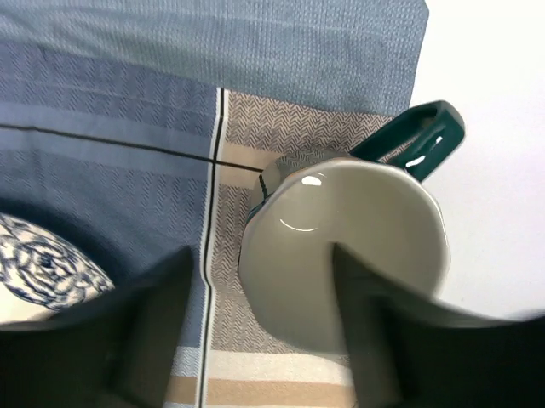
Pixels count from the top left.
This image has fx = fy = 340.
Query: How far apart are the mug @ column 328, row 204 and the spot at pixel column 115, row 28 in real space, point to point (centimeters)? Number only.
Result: 17.1
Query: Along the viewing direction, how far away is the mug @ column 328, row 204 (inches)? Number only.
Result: 9.2
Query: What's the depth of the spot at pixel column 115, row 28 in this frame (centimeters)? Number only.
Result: 19.6
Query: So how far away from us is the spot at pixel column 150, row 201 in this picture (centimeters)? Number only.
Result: 22.6
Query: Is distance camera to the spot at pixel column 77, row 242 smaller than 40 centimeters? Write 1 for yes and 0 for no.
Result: 1
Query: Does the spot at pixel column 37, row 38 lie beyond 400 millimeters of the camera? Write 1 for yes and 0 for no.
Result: 0
